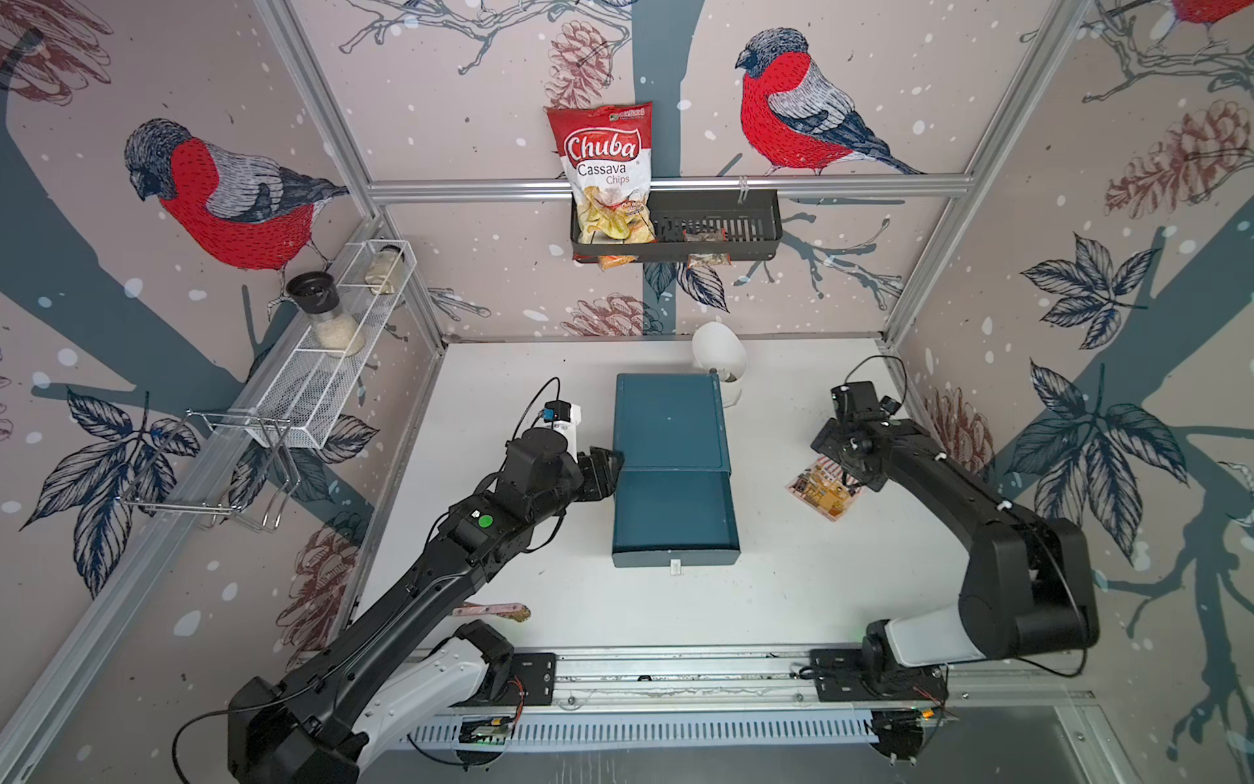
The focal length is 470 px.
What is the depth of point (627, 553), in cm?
66.8
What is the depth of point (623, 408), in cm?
81.4
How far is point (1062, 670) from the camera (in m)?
0.760
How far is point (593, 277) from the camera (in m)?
1.153
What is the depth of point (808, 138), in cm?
91.5
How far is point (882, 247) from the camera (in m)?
1.107
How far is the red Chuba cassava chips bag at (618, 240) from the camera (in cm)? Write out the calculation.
Edge pixels: (580, 239), (656, 240)
Actual size ≈ 14.2 cm
Size in the image = √((656 - 580)² + (240 - 239)²) = 76 px
Distance from the camera = focal length × actual size / size in the image = 470 × 14.2 / 76 = 87.8 cm
